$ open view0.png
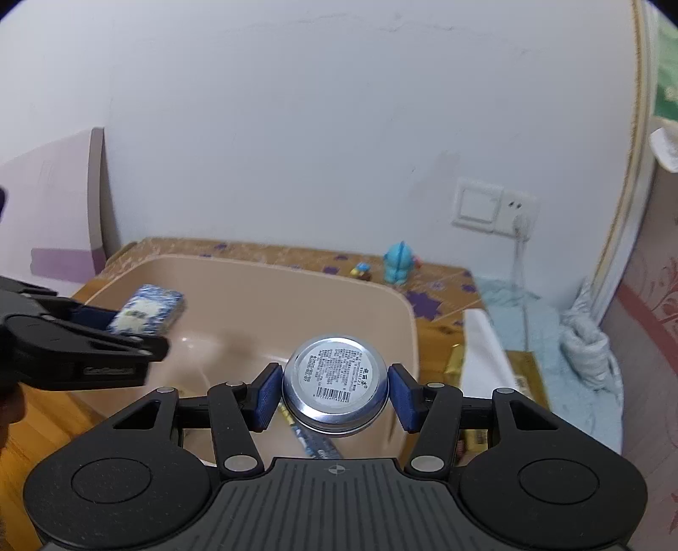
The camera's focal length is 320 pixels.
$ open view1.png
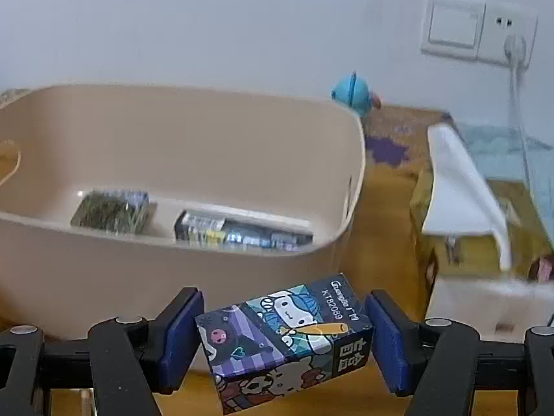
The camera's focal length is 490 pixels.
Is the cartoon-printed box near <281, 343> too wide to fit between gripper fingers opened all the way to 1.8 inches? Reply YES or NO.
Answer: NO
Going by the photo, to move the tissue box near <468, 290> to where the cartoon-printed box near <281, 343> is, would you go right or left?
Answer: left
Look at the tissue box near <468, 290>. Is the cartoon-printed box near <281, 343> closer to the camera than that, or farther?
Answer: closer
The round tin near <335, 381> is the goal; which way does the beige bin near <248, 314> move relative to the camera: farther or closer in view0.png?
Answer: closer
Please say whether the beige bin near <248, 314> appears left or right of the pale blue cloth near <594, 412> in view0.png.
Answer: left
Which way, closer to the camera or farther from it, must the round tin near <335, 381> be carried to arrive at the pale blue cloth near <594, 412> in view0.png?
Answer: farther
